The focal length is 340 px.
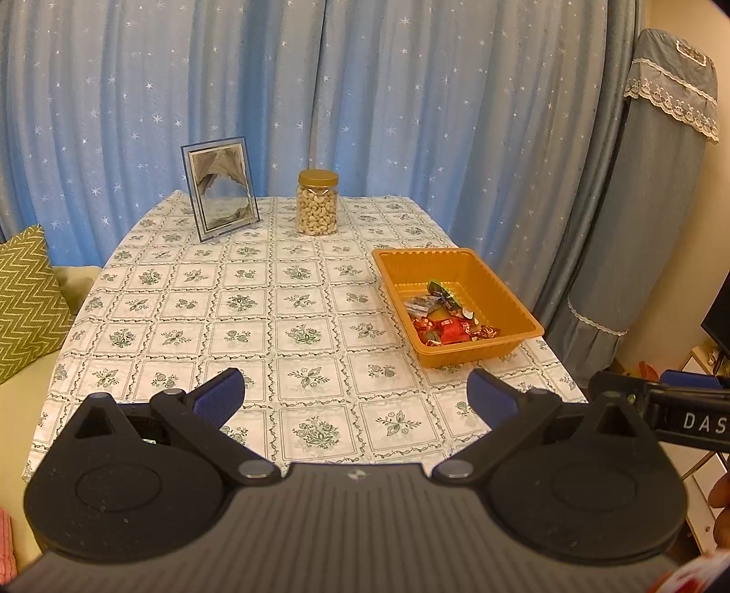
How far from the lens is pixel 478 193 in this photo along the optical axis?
3.793 feet

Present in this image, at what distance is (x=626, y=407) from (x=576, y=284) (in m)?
1.56

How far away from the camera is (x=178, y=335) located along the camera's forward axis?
0.48 m

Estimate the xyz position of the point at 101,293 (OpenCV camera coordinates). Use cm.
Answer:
(-49.6, 0.8, 53.1)

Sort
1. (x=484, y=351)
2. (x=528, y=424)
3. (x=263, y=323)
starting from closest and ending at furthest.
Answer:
(x=528, y=424) → (x=484, y=351) → (x=263, y=323)

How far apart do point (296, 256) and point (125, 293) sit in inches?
14.22

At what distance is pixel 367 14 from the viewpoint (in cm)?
77.6

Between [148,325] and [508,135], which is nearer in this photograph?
[148,325]

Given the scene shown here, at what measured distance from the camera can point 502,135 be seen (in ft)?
3.31

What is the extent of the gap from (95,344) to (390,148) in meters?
0.96

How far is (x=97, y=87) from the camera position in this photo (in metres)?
0.67

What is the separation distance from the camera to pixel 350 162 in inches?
41.99

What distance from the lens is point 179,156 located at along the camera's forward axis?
89.5 cm

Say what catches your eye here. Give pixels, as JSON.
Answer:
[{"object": "green zigzag cushion", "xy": [28, 297]}, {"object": "covered appliance", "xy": [648, 183]}, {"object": "orange tray", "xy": [507, 285]}]

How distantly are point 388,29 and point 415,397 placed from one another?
997 mm

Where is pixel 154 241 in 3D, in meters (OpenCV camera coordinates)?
(-0.478, -0.111, 0.707)

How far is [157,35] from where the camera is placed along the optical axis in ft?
2.14

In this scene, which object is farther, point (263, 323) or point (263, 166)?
point (263, 166)
